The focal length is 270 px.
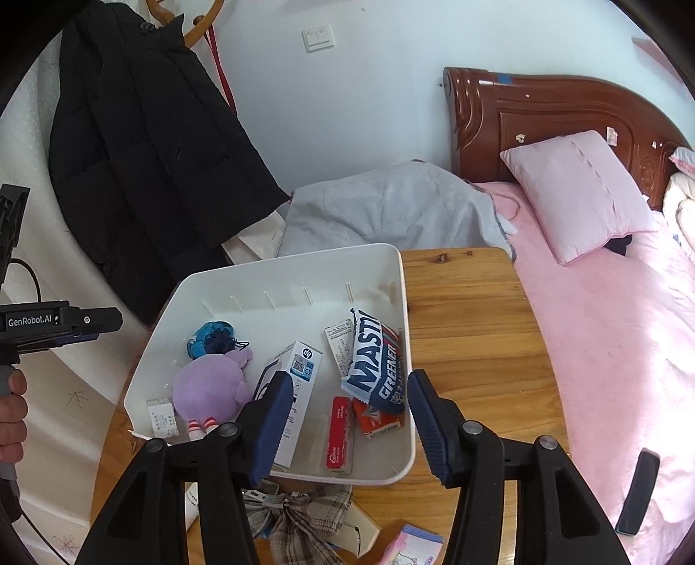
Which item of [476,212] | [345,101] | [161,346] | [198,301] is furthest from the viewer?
[345,101]

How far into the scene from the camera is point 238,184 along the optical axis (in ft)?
1.407

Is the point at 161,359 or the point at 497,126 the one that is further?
the point at 497,126

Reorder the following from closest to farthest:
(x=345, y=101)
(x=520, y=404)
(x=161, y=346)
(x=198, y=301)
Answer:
(x=520, y=404)
(x=161, y=346)
(x=198, y=301)
(x=345, y=101)

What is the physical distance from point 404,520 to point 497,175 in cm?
83.8

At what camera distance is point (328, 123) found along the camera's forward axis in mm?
708

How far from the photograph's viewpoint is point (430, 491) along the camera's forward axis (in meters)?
0.190

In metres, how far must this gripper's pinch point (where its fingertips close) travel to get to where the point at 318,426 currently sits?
0.140

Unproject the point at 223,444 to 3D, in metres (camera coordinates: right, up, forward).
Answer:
(-0.040, -0.043, 0.067)

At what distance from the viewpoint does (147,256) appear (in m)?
0.404

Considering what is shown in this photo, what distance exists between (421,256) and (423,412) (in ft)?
1.113

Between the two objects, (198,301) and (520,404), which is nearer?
(520,404)

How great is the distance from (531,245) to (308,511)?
0.608 m

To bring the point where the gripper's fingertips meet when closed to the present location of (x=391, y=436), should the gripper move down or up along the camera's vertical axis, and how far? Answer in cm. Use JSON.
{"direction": "down", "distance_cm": 8.0}

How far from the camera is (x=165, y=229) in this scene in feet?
1.376

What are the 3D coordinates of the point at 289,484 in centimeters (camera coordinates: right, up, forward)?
(-6.0, -16.9, 20.6)

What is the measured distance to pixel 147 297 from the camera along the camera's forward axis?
0.423 meters

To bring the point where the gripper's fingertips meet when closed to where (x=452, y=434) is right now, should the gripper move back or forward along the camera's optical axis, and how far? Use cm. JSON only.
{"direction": "back", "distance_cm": 5.5}

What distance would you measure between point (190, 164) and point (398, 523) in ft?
1.973

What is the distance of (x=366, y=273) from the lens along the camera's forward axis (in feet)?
1.046

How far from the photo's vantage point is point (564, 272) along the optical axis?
1.401 ft

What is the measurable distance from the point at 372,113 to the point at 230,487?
88.9cm

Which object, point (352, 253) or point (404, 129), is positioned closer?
point (352, 253)

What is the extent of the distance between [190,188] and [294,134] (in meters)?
0.494

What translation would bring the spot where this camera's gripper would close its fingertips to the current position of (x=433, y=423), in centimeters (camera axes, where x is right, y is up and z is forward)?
(2.6, -0.3, -4.8)

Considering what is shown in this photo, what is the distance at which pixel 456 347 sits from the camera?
28.5 cm

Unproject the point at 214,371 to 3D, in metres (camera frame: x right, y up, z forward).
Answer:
(-0.145, -0.070, 0.247)
